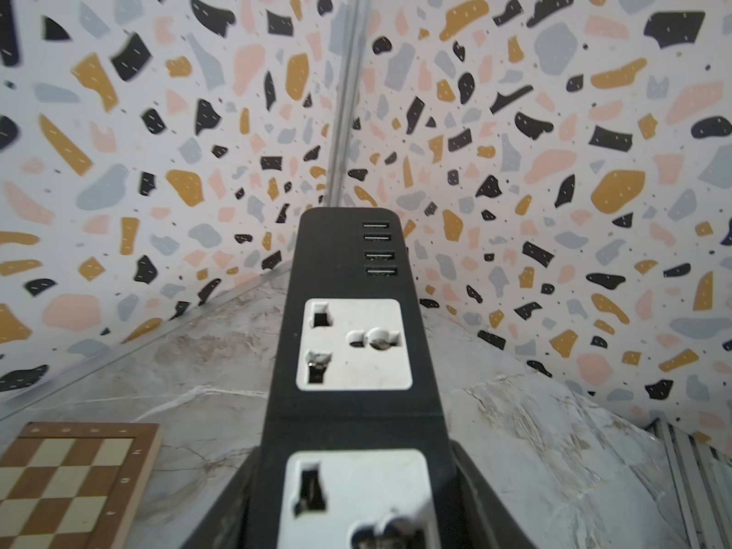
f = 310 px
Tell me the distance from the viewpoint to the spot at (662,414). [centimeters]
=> Depth: 53.6 cm.
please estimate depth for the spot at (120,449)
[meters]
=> Looks like 0.296 m.
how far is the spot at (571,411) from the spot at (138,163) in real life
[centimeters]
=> It comes to 71.8 cm.
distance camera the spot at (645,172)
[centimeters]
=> Approximately 45.8 cm.
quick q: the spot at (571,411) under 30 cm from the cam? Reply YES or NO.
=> NO
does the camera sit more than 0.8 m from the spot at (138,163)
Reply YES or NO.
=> NO
